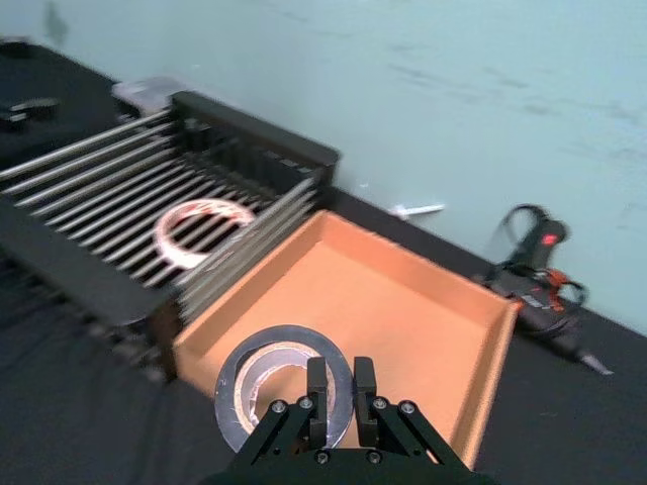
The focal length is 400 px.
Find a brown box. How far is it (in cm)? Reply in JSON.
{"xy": [435, 332], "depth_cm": 35.7}
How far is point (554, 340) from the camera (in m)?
0.35
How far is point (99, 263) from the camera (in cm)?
24.8
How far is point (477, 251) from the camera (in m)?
0.46
